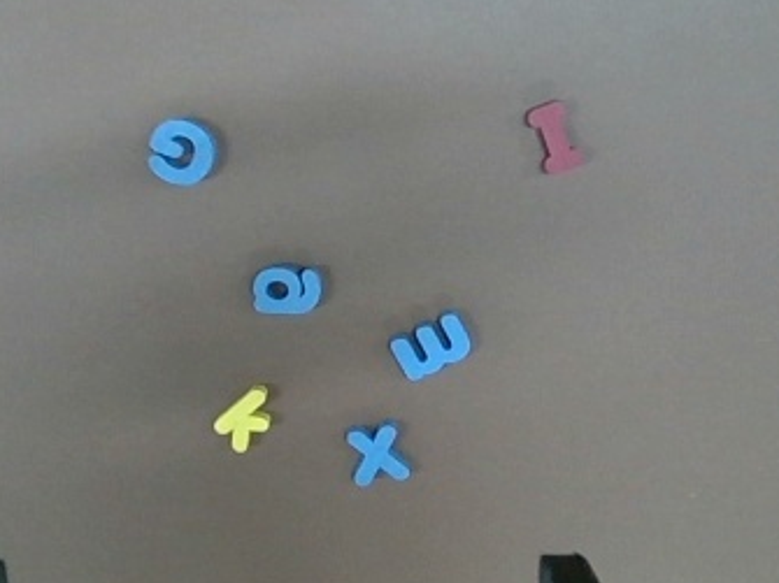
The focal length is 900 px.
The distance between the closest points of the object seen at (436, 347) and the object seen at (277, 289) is 0.042 meters.
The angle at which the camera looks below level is 72 degrees.
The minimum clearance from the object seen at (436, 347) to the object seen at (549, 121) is 0.082 meters.
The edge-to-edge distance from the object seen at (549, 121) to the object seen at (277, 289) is 0.119 meters.
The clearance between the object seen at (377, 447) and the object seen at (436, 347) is 0.027 meters.
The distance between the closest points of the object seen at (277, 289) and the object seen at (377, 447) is 0.069 meters.
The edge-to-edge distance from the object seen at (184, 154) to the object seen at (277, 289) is 0.053 meters.
